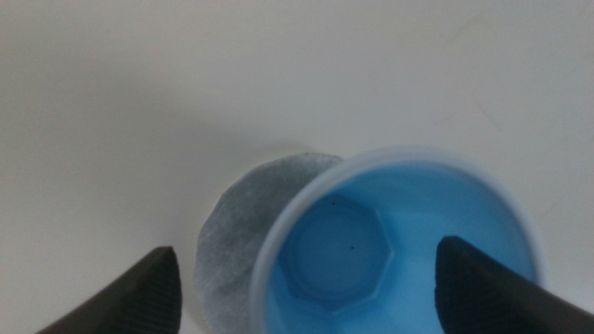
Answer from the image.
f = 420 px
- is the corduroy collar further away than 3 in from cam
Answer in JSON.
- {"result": null}
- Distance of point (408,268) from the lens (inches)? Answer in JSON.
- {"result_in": 7.6}
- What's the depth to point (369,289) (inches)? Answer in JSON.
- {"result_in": 7.4}
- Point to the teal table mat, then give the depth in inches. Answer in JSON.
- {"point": null, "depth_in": null}
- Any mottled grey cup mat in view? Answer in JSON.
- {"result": true}
